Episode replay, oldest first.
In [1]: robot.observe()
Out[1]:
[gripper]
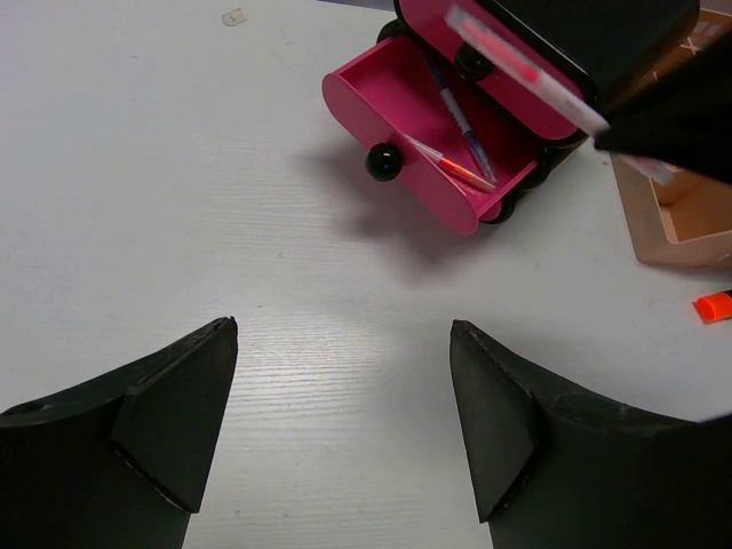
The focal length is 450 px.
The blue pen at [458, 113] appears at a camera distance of 40 cm.
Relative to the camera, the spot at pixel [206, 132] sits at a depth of 44 cm.
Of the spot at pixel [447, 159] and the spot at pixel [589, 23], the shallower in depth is the spot at pixel [589, 23].
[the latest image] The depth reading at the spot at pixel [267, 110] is 47 cm.
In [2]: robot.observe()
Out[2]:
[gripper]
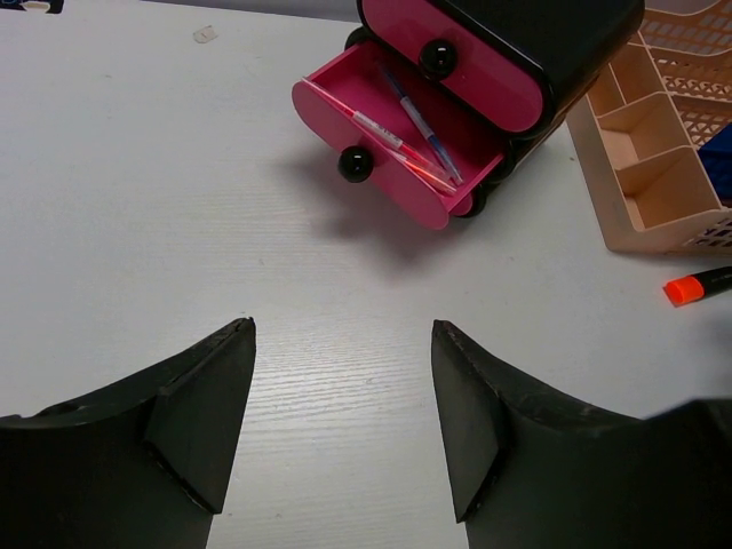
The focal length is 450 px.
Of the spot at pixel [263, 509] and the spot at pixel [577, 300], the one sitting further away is the spot at pixel [577, 300].
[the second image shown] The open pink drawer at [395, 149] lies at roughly 39 cm from the camera.
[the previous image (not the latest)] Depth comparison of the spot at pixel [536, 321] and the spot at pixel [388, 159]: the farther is the spot at pixel [536, 321].
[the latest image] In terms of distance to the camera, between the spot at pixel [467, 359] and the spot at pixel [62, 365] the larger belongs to the spot at pixel [62, 365].
